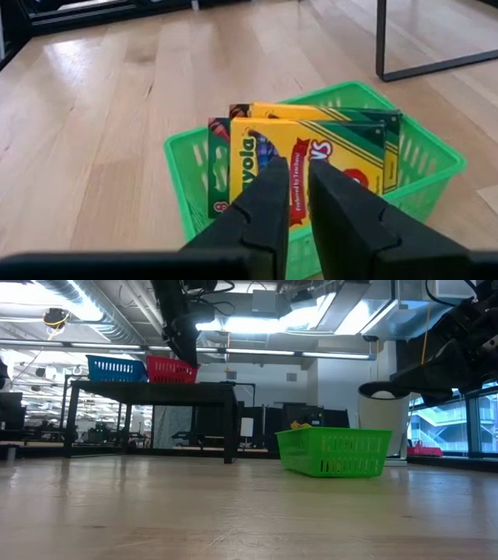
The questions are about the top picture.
### Would you say the green plastic basket at <423, 164> is left or right of the gripper?
Options: left | right
right

### How far must I push the gripper forward so the fingertips line up with the green plastic basket at <423, 164>?
Options: 13.6 inches | 7.5 inches | 4.1 inches
4.1 inches

